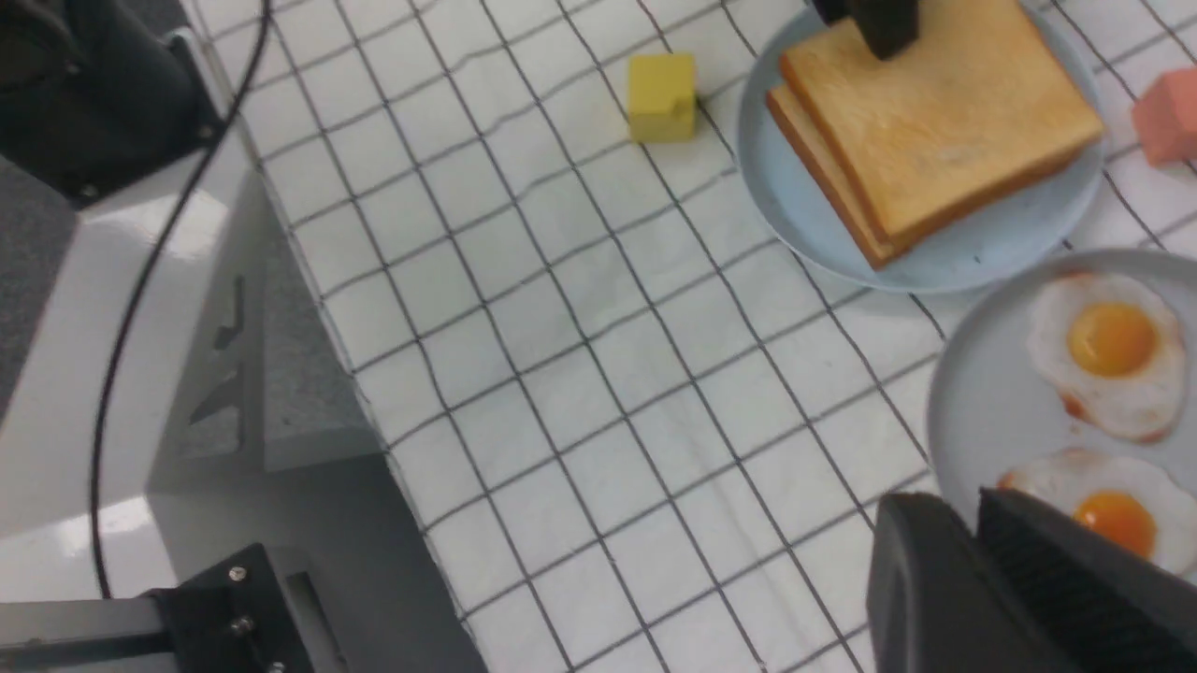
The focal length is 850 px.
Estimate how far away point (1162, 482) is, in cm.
39.3
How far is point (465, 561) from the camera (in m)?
0.428
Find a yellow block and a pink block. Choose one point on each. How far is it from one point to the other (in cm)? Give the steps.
Yellow block: pixel (658, 71), depth ≈ 45.8 cm
Pink block: pixel (1165, 108), depth ≈ 42.6 cm
Gap across the image ≈ 25.4 cm
Depth gap = 45.8 − 42.6 = 3.2 cm
Total distance = √(gap across the image² + depth gap²) = √(25.4² + 3.2²) = 25.6 cm
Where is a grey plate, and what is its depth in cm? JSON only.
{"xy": [999, 423], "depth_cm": 41.8}
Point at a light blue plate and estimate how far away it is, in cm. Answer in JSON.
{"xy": [1012, 232], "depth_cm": 44.4}
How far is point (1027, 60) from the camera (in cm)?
42.0
